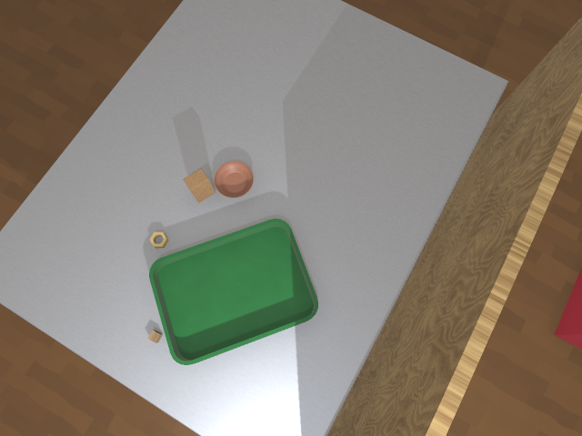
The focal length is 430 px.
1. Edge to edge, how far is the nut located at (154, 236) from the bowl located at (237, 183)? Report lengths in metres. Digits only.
0.15
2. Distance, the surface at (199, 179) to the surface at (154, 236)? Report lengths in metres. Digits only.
0.17
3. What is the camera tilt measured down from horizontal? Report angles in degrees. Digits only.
75
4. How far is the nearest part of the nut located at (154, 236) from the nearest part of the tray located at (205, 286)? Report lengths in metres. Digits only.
0.03
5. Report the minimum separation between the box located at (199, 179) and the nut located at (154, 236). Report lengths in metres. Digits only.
0.10
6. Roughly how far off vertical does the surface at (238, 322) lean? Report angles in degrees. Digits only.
90
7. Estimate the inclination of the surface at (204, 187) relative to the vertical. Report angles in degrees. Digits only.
1
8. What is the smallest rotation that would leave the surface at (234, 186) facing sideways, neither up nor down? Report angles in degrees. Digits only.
90
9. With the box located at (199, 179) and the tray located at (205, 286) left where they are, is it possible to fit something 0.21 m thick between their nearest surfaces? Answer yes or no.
no
